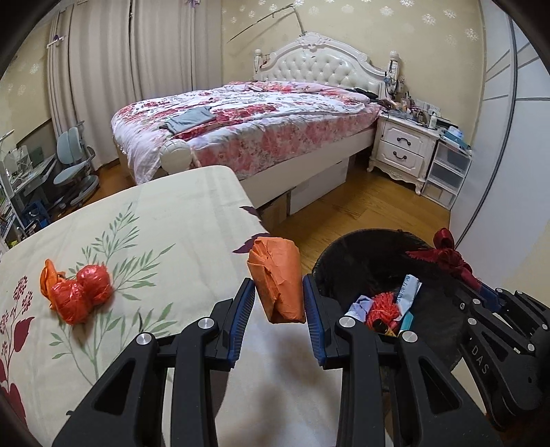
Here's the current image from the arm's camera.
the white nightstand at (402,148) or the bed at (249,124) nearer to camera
the bed
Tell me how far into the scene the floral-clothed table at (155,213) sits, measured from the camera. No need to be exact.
roughly 26 cm
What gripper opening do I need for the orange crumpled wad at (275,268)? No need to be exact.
roughly 3 cm
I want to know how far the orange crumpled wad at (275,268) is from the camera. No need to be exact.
roughly 11 cm
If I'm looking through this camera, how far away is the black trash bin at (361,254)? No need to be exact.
roughly 35 cm
